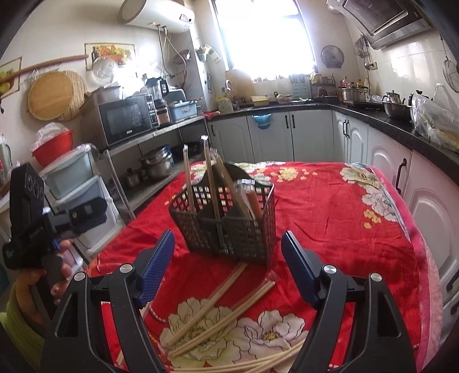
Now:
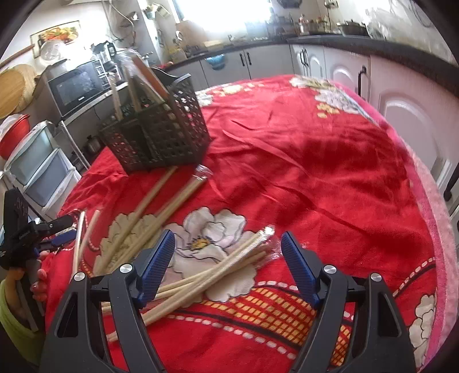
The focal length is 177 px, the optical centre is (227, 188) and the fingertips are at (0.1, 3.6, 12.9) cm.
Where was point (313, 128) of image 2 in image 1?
[360, 245]
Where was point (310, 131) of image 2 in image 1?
[358, 249]
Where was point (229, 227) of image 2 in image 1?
[293, 326]
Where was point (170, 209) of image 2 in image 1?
[245, 306]
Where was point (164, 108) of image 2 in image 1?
[254, 224]
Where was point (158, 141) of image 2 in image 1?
[236, 241]
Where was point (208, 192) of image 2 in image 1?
[278, 297]
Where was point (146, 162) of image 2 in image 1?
[215, 250]
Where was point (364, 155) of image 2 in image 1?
[392, 271]
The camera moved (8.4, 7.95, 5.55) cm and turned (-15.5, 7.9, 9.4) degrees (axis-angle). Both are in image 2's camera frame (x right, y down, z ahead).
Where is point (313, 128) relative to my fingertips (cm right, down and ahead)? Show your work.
Same point in image 1: (360, 245)
Lens distortion: too large to triangulate
Estimated depth ≈ 22.0 cm
Right of the camera ≈ 12.2 cm
Down from the camera ≈ -8.6 cm
Offset = (right, down, depth) - fingertips = (12.2, -8.6, 22.0) - (0.1, 3.6, 12.9) = (12.1, -12.2, 9.1) cm
Would the fingertips close on that exact spot? no
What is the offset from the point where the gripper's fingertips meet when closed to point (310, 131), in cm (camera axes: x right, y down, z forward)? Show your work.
Same point in image 1: (358, 249)
Lens distortion: too large to triangulate
Estimated depth ≈ 21.6 cm
Right of the camera ≈ 11.4 cm
Down from the camera ≈ -7.9 cm
Offset = (right, down, depth) - fingertips = (11.4, -7.9, 21.6) - (0.1, 3.6, 12.9) = (11.3, -11.5, 8.7) cm
Would the fingertips close on that exact spot? no
